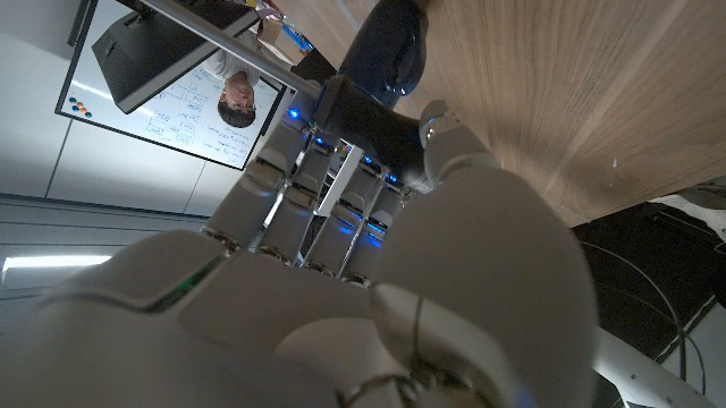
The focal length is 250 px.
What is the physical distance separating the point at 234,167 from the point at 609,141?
2533mm

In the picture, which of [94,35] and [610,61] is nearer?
[610,61]

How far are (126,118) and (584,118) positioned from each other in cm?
233.3

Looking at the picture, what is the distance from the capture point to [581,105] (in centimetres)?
27.3

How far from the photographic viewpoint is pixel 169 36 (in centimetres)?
60.2

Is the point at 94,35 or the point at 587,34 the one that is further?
the point at 94,35

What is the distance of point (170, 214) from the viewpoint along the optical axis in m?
2.37

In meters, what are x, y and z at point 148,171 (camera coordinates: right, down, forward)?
(-1.732, -0.294, 2.076)

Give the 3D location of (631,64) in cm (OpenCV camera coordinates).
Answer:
(21.2, -10.5, 19.6)

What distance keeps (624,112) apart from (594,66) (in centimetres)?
6.8

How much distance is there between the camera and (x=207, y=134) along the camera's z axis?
2.04 meters

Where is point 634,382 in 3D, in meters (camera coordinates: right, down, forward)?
(0.484, 0.279, 0.442)

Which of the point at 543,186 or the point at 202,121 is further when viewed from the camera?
the point at 202,121

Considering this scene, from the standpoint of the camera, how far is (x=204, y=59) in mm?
589

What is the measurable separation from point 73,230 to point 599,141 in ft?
8.66

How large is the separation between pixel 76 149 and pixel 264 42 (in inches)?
65.29

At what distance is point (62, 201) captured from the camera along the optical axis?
1.84 m

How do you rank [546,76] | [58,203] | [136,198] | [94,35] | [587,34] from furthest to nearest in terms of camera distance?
[136,198] → [58,203] → [94,35] → [546,76] → [587,34]

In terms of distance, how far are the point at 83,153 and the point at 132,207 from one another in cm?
51.8

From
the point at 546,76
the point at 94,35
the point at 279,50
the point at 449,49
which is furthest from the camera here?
the point at 94,35

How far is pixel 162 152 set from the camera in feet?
6.79

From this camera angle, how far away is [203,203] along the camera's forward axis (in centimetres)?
251.1

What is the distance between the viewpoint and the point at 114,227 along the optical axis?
1.91 metres
